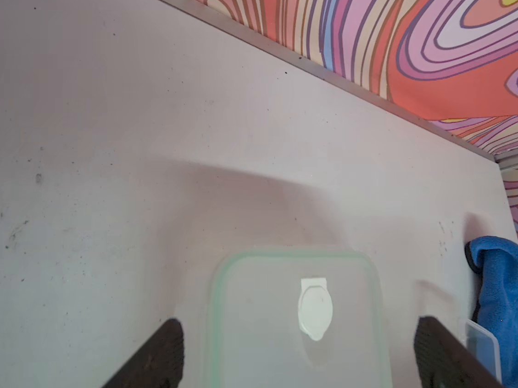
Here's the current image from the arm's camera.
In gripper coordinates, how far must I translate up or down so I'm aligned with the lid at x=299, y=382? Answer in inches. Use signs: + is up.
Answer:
-6.9
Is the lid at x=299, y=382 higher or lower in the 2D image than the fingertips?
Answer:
lower
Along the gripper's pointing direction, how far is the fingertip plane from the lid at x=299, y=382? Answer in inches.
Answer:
3.4
